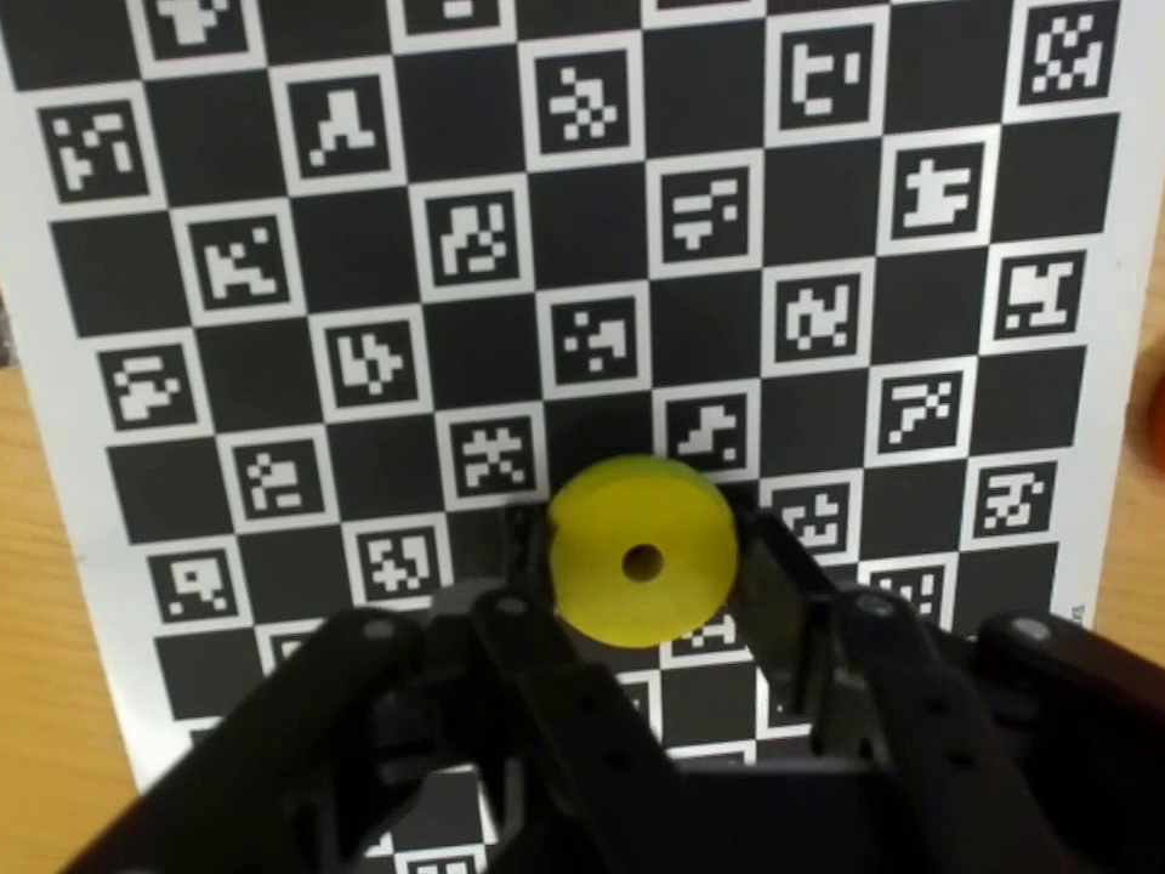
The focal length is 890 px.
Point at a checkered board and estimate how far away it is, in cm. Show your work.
Position in the image: (488, 350)
Endpoints: (30, 392), (1125, 392)
Apparent size = 1125 - 30 = 1095 px
Real size ≈ 19.9 cm
Depth = focal length × real size / apparent size = 890 × 19.9 / 1095 = 16.2 cm
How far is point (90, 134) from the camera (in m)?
0.14
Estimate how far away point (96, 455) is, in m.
0.16
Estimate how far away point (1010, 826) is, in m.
0.08
